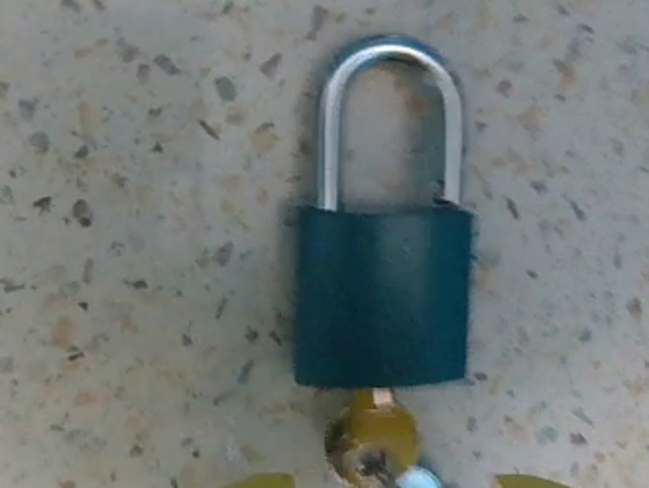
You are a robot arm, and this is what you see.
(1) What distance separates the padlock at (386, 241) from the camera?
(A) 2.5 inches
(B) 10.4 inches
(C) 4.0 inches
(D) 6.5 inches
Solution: (C)
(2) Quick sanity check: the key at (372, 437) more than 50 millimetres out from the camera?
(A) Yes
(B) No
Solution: (A)
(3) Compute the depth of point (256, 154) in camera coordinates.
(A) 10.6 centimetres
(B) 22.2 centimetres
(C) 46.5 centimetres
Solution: (A)
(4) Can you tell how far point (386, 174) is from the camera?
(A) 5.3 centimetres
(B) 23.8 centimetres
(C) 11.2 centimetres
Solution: (C)
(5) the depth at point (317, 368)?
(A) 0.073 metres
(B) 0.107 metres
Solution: (B)
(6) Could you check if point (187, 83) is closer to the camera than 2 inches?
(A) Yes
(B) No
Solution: (B)
